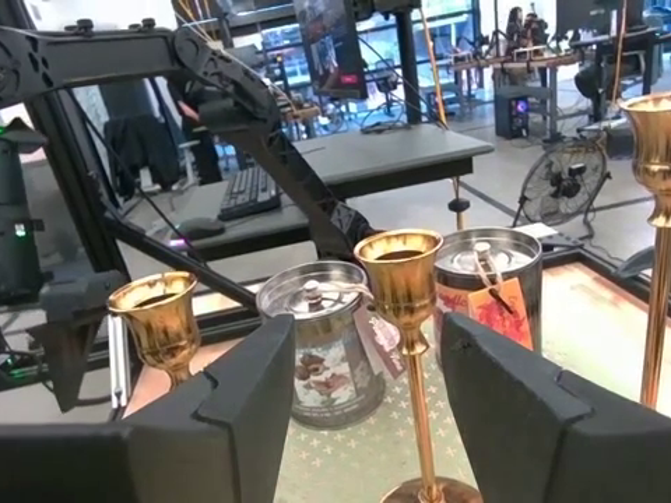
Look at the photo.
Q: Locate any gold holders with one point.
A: (399, 266)
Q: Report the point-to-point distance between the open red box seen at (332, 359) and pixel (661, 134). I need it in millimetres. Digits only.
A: No open red box in view
